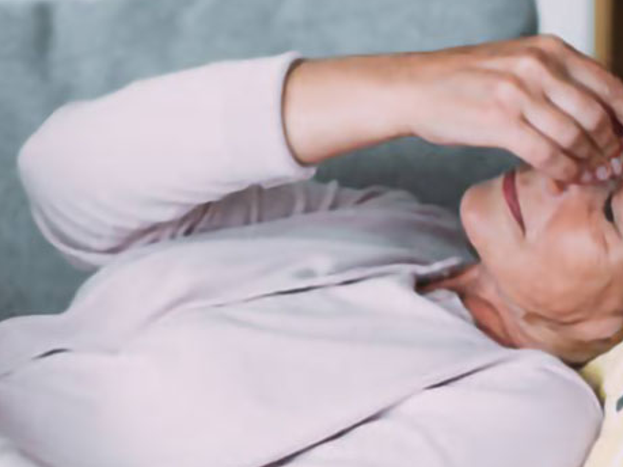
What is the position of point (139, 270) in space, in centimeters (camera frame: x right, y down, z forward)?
(-14, 3, 144)

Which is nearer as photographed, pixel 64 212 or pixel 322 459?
pixel 322 459

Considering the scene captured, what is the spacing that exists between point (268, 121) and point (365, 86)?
0.08 metres

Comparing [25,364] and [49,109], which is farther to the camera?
[49,109]

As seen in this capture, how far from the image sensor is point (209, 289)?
1404mm

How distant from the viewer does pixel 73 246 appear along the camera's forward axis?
5.22ft

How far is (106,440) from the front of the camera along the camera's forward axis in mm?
1285

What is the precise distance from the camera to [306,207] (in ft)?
5.32

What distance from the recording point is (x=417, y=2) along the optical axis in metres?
1.73

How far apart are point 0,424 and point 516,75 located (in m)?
0.46

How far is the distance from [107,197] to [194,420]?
0.94 feet

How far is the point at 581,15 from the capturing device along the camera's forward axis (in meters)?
2.11

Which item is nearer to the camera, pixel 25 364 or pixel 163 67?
pixel 25 364

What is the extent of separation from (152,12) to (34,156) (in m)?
0.29

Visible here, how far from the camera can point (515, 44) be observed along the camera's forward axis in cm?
131

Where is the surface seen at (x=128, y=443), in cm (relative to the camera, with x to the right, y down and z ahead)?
(-14, 16, 128)

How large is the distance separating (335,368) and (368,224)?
25cm

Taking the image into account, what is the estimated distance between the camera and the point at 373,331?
134cm

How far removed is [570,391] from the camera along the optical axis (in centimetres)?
129

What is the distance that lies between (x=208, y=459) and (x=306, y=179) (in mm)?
367

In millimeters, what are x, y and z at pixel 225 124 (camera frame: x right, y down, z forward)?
(-69, -88, 1405)
